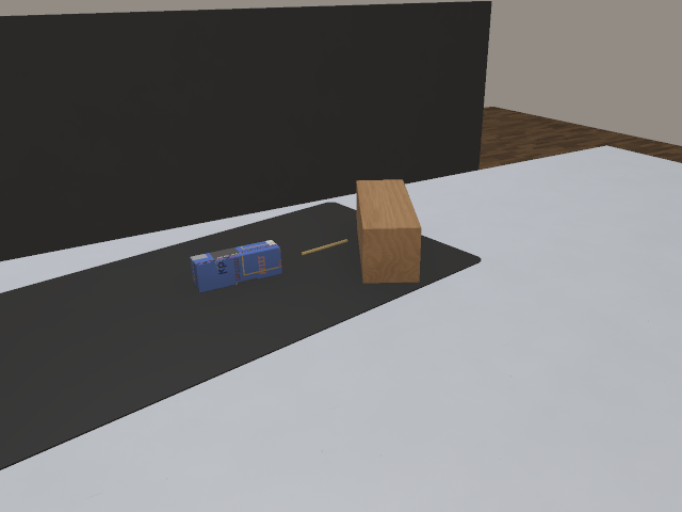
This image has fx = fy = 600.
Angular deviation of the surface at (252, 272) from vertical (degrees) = 0 degrees
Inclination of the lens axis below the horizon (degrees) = 24 degrees
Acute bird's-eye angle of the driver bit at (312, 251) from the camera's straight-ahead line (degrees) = 54 degrees
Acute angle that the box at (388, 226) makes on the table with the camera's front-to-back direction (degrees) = 0 degrees
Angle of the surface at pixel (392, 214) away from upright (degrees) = 90 degrees
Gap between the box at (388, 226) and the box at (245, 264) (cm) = 8cm
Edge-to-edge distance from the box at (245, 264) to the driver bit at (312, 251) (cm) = 4cm
